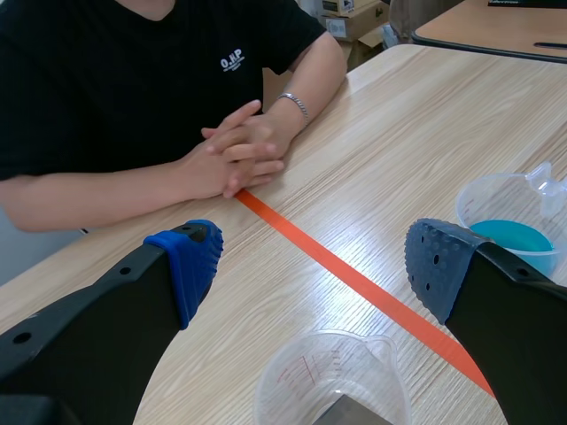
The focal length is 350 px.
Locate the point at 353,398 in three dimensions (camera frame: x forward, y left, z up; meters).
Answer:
(0.268, -0.052, -0.139)

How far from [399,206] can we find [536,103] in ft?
0.95

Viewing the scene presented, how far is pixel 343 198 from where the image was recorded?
1.499 feet

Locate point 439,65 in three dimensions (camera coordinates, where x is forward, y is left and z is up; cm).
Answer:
(64.9, -28.9, 29.1)

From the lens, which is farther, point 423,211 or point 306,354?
point 423,211

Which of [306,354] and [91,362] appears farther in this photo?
[306,354]

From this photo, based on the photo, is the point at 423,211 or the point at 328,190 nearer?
the point at 423,211

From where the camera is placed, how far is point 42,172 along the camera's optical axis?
1.490ft

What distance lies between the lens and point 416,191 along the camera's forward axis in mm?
436

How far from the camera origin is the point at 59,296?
0.45 meters

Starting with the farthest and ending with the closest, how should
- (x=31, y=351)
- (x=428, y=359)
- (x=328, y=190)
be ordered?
1. (x=328, y=190)
2. (x=428, y=359)
3. (x=31, y=351)

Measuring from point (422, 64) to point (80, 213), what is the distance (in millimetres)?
644

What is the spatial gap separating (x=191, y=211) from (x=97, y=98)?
208 mm

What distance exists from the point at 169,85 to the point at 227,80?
0.11 meters

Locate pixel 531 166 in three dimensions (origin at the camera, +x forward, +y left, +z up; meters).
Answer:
(0.422, -0.300, 0.065)

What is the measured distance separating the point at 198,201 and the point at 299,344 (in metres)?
0.33

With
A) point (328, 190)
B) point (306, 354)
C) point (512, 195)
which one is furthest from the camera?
point (328, 190)

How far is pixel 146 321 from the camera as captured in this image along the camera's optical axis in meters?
0.09

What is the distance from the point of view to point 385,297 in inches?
13.56

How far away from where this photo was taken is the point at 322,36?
65.6cm

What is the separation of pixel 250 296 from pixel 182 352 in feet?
0.29

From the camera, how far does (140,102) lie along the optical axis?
529 mm

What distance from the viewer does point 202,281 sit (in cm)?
12.2
